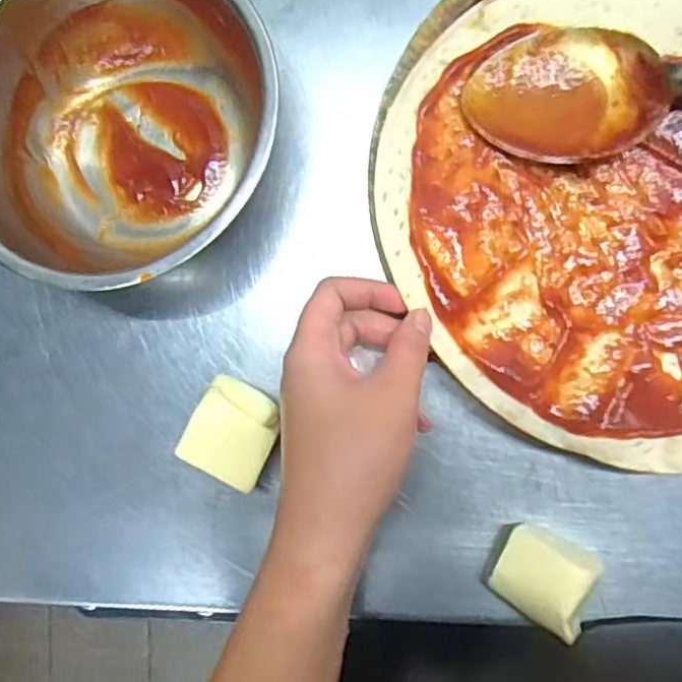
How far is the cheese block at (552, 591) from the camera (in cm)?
31.8
